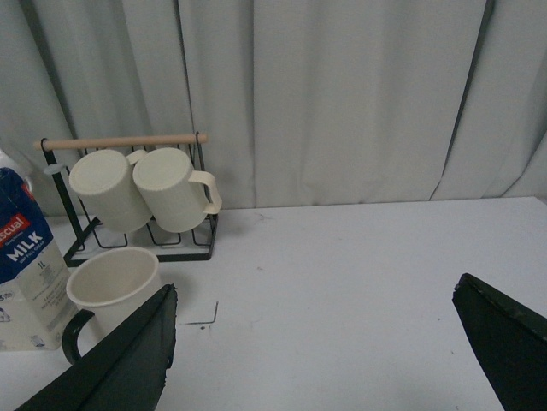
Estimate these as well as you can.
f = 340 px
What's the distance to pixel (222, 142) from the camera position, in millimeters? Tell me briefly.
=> From where the picture was taken, pixel (222, 142) is about 556 mm away.
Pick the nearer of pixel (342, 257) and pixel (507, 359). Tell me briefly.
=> Of the two, pixel (342, 257) and pixel (507, 359), the one nearest the camera is pixel (507, 359).
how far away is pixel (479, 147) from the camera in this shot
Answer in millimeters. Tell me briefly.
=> Along the camera's viewing axis, pixel (479, 147) is 582 mm out.
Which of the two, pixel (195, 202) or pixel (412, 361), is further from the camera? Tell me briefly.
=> When pixel (195, 202) and pixel (412, 361) are compared by camera distance, the farther is pixel (195, 202).
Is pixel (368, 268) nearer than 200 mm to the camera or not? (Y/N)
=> N.
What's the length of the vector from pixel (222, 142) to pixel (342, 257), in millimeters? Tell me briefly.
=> The segment joining pixel (222, 142) and pixel (342, 257) has a length of 264 mm.
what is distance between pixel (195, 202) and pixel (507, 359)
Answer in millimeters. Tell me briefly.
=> As the crow flies, pixel (195, 202) to pixel (507, 359) is 415 mm.
